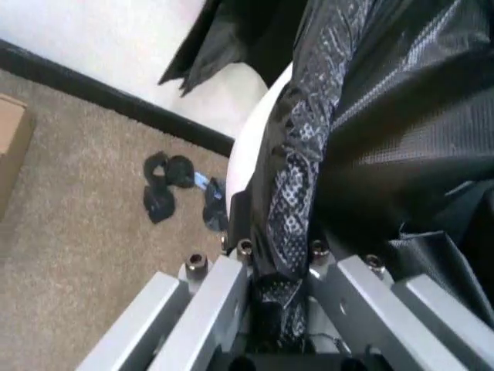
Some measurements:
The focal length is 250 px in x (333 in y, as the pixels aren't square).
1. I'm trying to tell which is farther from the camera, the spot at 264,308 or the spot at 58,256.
The spot at 58,256.
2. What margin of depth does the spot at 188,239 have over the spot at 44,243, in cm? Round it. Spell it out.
Thirteen centimetres.
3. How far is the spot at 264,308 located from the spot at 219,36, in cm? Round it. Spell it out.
Twenty-six centimetres.
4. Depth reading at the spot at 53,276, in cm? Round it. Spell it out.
Thirty-nine centimetres.
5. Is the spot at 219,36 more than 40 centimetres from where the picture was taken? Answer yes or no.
No.
